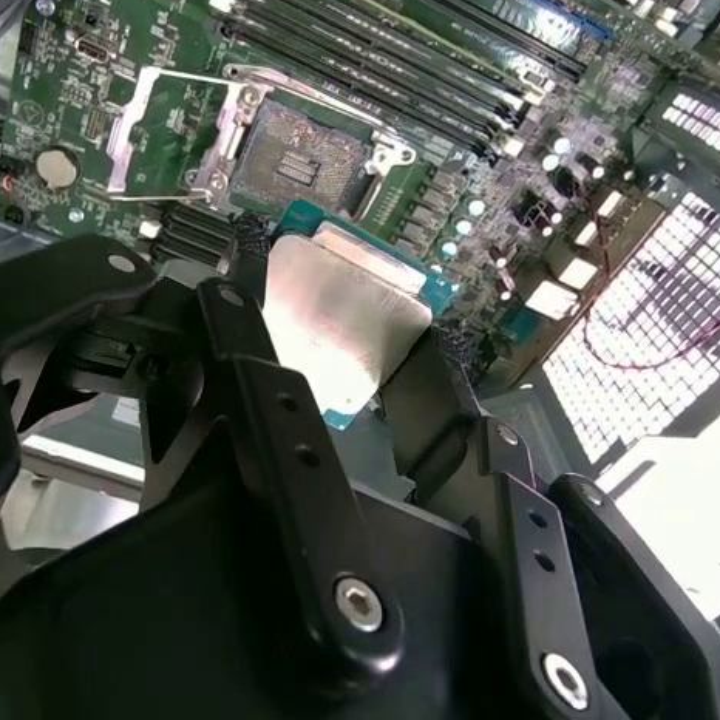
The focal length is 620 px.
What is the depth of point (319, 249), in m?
0.144
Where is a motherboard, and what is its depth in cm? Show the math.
Location: (455, 116)
Edges: (3, 156), (629, 156)
Size in pixels = 629 - 3 = 626 px
Real size ≈ 31.8 cm
Depth = focal length × real size / size in pixels = 620 × 31.8 / 626 = 31.5 cm
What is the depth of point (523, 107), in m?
0.290
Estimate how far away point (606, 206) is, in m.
0.306
